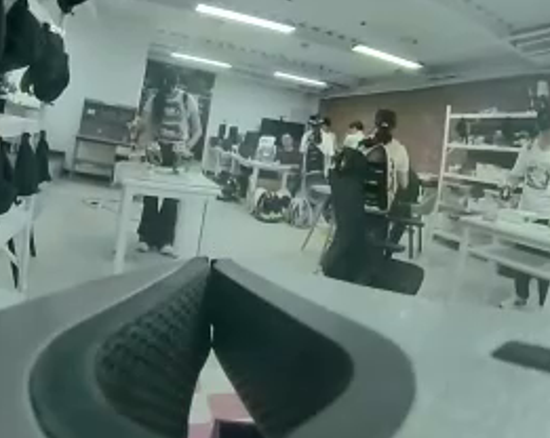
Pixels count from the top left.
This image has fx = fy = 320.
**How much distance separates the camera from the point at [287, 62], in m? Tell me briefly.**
Around 4.20 m.

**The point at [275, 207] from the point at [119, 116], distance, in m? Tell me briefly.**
Around 2.53 m, point to point.

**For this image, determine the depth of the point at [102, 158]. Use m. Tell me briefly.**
Roughly 4.08 m.

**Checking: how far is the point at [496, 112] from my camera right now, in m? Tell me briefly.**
Roughly 3.76 m from the viewpoint.

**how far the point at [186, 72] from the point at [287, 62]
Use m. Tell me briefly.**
Around 1.50 m, point to point.

